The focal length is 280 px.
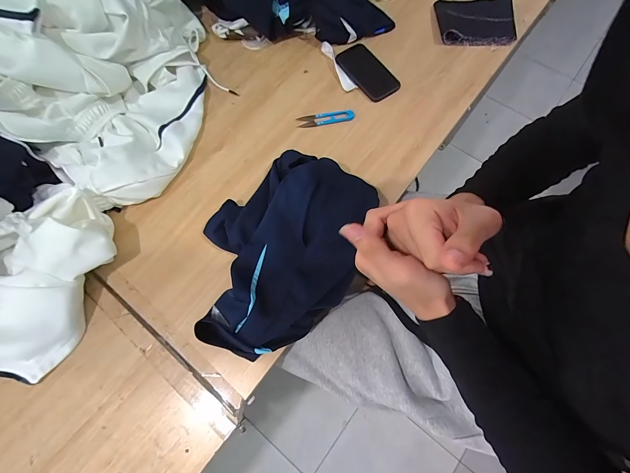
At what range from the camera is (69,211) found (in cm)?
45.3

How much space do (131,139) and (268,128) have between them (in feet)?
0.84

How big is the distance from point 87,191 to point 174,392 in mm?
374

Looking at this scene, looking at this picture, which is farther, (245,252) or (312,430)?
(312,430)

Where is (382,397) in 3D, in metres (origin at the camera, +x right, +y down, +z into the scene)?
(0.106, 0.255, 0.448)

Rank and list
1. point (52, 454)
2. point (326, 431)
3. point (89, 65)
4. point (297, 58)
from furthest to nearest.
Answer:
1. point (326, 431)
2. point (297, 58)
3. point (89, 65)
4. point (52, 454)

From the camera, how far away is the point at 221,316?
456 mm

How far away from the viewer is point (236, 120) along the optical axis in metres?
0.61

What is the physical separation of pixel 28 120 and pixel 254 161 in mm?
379

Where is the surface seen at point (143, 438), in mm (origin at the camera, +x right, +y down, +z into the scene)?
(-259, 305, 427)

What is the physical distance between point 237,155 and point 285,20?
0.32 m

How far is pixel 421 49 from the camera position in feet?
2.13

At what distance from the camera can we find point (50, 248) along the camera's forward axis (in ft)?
1.43

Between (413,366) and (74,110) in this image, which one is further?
(74,110)

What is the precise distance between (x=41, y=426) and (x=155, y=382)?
177 millimetres

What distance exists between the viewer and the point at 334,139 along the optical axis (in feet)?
1.91

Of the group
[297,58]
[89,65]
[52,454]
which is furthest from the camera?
[297,58]

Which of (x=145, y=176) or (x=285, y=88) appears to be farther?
(x=285, y=88)

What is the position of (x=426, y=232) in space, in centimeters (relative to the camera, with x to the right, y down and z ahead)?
(10.1, -0.4, 25.5)

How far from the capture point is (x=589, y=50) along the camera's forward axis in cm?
156.5

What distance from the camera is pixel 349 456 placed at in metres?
1.11

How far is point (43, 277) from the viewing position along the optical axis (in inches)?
17.26

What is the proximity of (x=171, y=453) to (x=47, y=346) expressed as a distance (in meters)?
0.26
